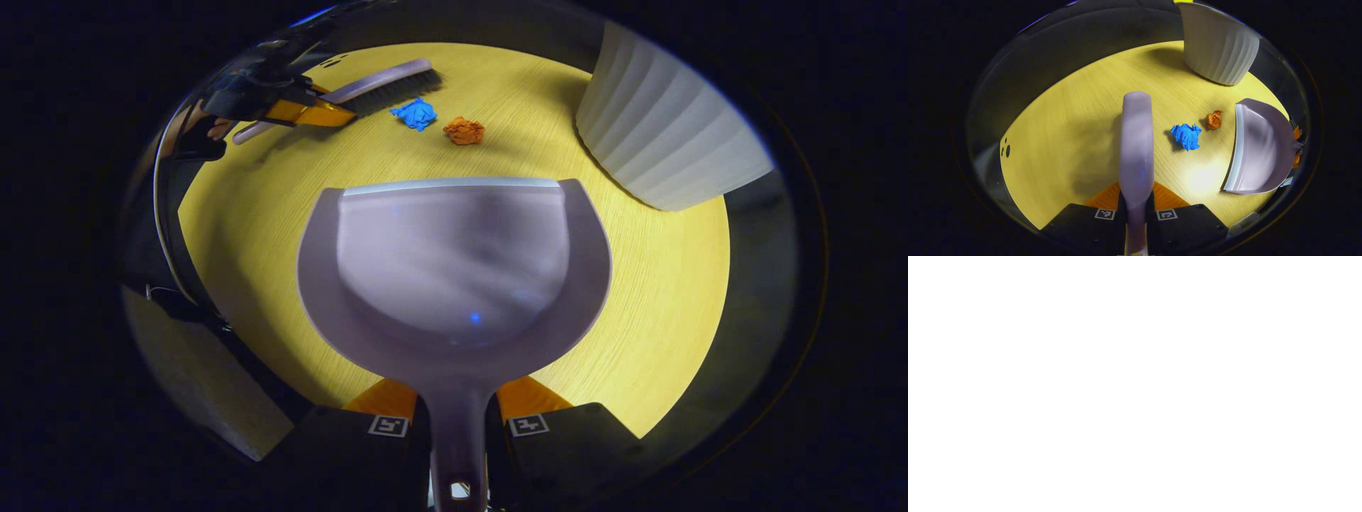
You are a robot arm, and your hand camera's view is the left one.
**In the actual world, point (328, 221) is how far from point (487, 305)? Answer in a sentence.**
A straight line from point (328, 221) to point (487, 305) would be 5.4 inches long.

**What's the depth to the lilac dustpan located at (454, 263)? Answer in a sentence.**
From where the picture was taken, the lilac dustpan located at (454, 263) is about 6.3 inches away.

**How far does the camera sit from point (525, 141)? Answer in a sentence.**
The estimated depth of point (525, 141) from the camera is 8.2 inches.

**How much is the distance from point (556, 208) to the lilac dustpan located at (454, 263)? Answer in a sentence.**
The distance from point (556, 208) to the lilac dustpan located at (454, 263) is 3.7 inches.

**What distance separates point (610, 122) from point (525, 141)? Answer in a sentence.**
The straight-line distance between point (610, 122) and point (525, 141) is 4.0 inches.

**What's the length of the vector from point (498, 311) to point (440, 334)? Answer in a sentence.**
The actual distance between point (498, 311) and point (440, 334) is close to 1.7 inches.

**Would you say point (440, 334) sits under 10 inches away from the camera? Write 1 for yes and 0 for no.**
1

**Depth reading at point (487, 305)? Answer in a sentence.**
In camera coordinates, point (487, 305) has a depth of 6.0 inches.

